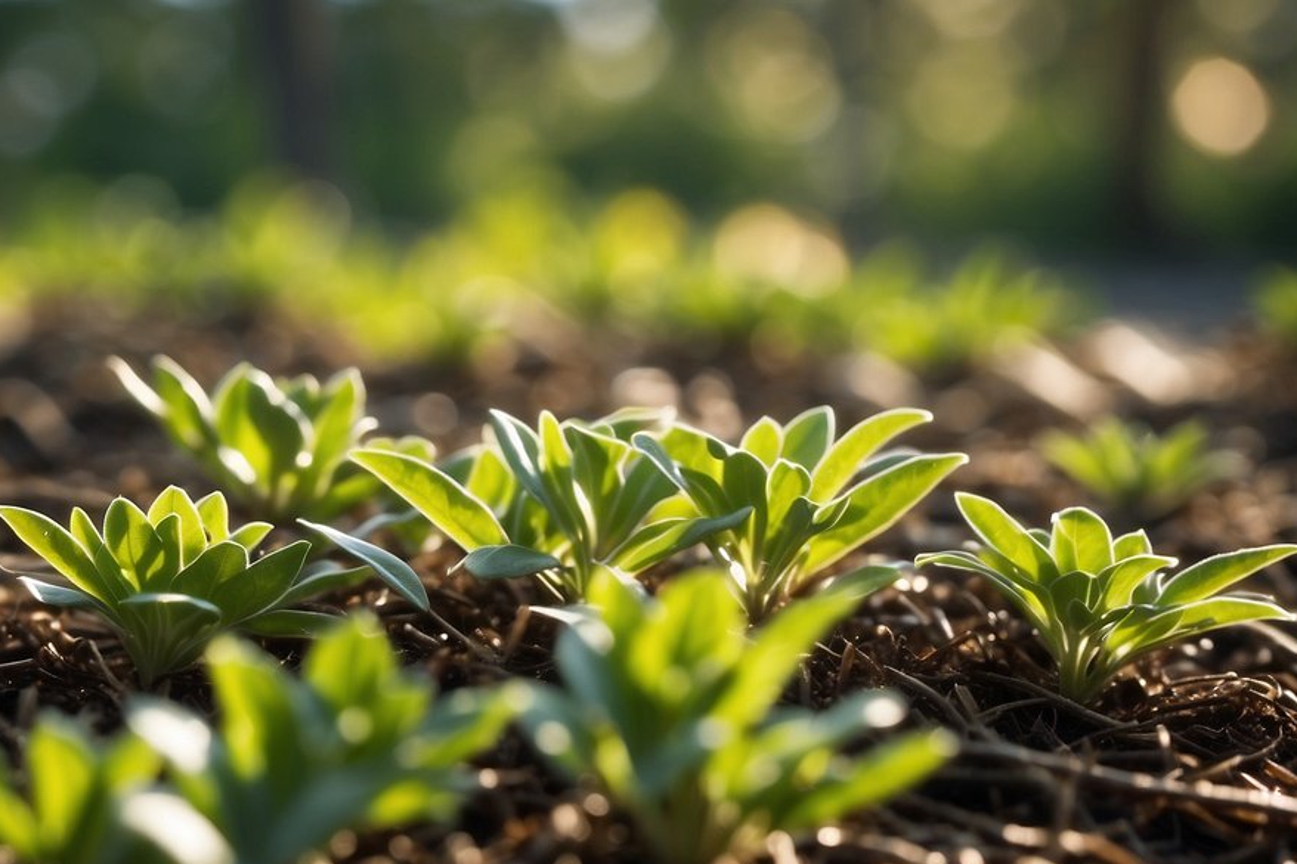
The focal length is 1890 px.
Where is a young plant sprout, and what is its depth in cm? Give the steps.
Position in the image: (714, 721)
Edges: (535, 688), (922, 777)
Span in the image = √((922 − 535)² + (777 − 688)²) = 397 px
Real span ≈ 7.8 cm
Distance = focal length × real span ÷ span in the image = 1890 × 7.8 ÷ 397 = 37.1 cm
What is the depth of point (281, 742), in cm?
35.9
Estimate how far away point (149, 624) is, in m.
0.447
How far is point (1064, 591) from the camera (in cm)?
45.4
